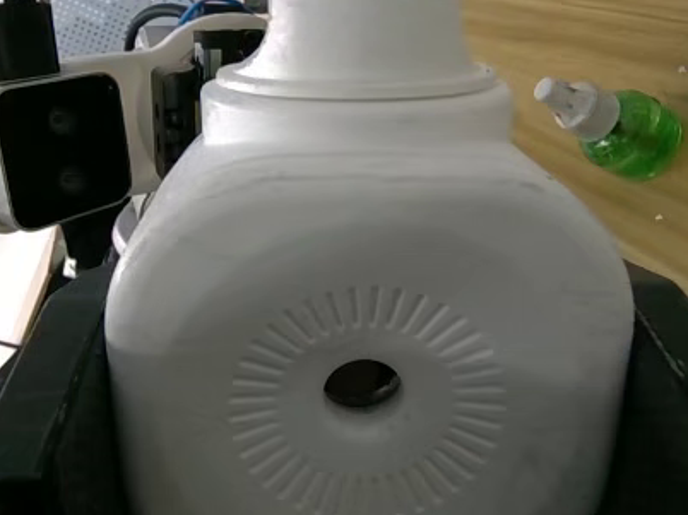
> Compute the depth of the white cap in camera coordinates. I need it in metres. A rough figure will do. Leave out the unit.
0.34
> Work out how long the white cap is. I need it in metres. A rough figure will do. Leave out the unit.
0.04
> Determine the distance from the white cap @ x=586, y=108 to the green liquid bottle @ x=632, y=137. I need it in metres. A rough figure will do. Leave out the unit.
0.03
